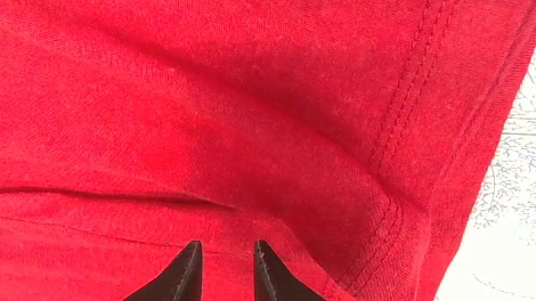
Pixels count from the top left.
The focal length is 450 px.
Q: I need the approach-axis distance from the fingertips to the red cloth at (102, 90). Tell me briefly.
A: Looks like 5 centimetres.
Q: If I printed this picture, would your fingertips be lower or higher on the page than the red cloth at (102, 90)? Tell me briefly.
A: The fingertips are lower in the picture.
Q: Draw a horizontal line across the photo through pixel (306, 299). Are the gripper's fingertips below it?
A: No.
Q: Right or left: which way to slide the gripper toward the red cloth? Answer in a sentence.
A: I'd say left.
